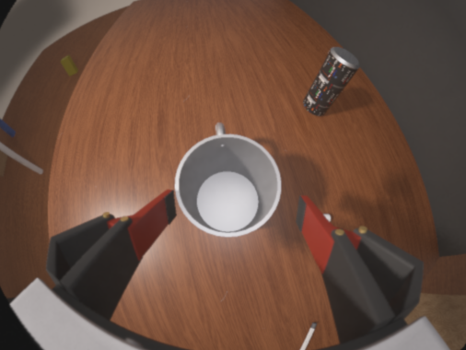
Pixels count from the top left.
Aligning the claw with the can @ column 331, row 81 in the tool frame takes 13.8 centimeters to the right and 13.6 centimeters up.
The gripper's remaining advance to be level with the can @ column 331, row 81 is 13.3 centimeters.
